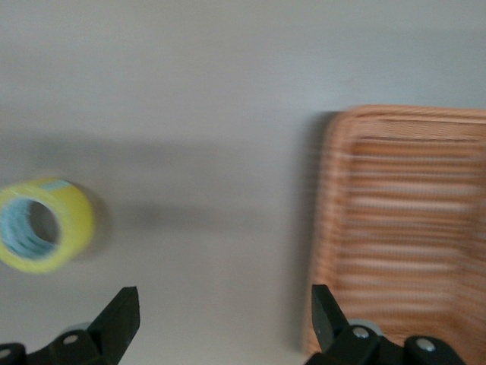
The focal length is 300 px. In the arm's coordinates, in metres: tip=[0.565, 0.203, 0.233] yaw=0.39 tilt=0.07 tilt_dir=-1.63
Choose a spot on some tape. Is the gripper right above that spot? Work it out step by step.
Tape: pixel (26, 251)
Going straight down, the gripper lands at: (239, 199)
Error right in the image ≈ -0.268 m
Error up in the image ≈ -0.058 m
Image right, in the arm's axes = (cos(yaw), sin(yaw)) = (cos(0.39), sin(0.39)) = (0.925, 0.380)
Image up, in the arm's axes = (-sin(yaw), cos(yaw)) = (-0.380, 0.925)
Move = error right × image right + error up × image up = -0.268 × (0.925, 0.380) + (-0.058) × (-0.380, 0.925) = (-0.226, -0.155) m
New position = tip + move = (0.565, 0.203) + (-0.226, -0.155) = (0.339, 0.048) m
Distance to move = √((-0.226)² + (-0.155)²) = 0.274 m
Lined up (within 0.02 m)? 0.274 ≥ 0.02, so no
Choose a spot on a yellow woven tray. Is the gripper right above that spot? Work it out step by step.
Yellow woven tray: pixel (399, 252)
Going straight down, the gripper lands at: (239, 199)
Error right in the image ≈ 0.212 m
Error up in the image ≈ -0.074 m
Image right, in the arm's axes = (cos(yaw), sin(yaw)) = (cos(0.39), sin(0.39)) = (0.925, 0.380)
Image up, in the arm's axes = (-sin(yaw), cos(yaw)) = (-0.380, 0.925)
Move = error right × image right + error up × image up = 0.212 × (0.925, 0.380) + (-0.074) × (-0.380, 0.925) = (0.224, 0.012) m
New position = tip + move = (0.565, 0.203) + (0.224, 0.012) = (0.789, 0.215) m
Distance to move = √(0.224² + 0.012²) = 0.224 m
Lined up (within 0.02 m)? 0.224 ≥ 0.02, so no
